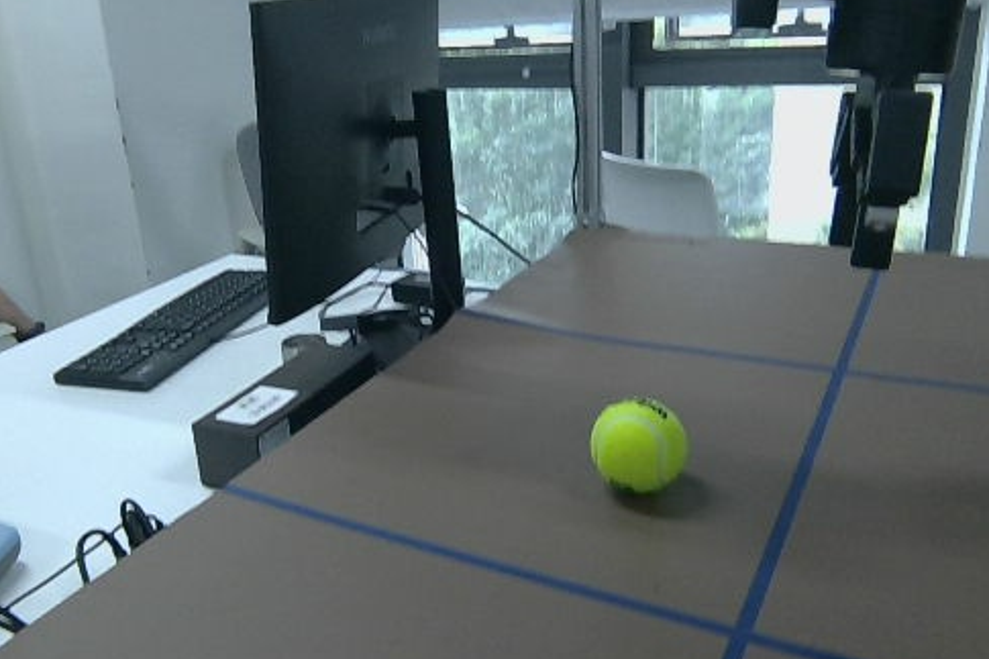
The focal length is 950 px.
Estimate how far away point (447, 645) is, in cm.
58.6
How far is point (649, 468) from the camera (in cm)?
71.3
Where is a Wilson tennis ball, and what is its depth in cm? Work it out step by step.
Pixel: (637, 437)
Edge pixels: (590, 445), (686, 445)
Size in the image = 686 - 590 = 96 px
Real size: about 7.2 cm
Distance = focal length * real size / size in the image = 950 * 7.2 / 96 = 71.2 cm
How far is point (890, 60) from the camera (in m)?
0.515
